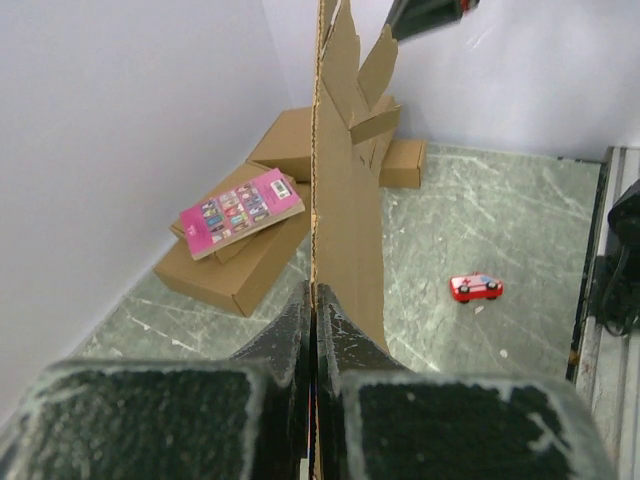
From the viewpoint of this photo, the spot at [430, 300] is 0.59 m away.
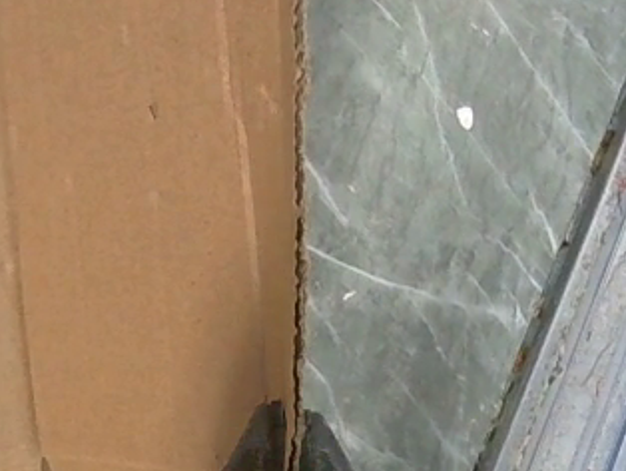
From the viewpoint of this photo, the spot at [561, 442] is 0.36 m away.
